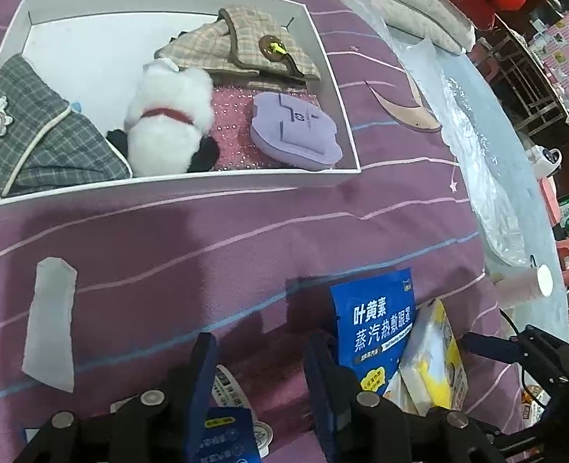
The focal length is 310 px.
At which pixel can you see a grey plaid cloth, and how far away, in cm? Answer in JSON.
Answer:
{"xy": [43, 146], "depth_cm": 12.4}

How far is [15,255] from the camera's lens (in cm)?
13.0

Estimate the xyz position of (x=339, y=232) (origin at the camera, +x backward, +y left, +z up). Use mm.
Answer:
(-212, -39, 0)

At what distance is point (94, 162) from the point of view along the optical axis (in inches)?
5.65

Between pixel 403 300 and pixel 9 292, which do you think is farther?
pixel 403 300

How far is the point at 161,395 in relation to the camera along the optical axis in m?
0.072

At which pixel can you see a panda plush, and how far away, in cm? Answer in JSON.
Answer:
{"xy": [167, 121], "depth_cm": 16.6}

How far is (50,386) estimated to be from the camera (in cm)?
10.2

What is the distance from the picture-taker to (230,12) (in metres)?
0.194

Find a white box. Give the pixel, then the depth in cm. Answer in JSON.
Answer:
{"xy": [162, 185], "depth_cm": 16.4}

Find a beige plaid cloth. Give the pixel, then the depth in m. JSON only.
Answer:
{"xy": [241, 47], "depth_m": 0.192}

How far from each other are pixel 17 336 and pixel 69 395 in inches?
1.74

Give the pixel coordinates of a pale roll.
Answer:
(524, 282)

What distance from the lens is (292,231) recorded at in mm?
194

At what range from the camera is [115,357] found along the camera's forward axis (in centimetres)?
12.7

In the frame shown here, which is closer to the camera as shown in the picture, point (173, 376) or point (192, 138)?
point (173, 376)

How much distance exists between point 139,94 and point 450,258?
271 millimetres

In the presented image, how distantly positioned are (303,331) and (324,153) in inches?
4.44

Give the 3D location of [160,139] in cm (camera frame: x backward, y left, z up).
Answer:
(-16.5, 7.2, 5.7)

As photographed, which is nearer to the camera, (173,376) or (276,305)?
(173,376)

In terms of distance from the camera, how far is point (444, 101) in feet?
1.242

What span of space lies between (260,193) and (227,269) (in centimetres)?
6.1
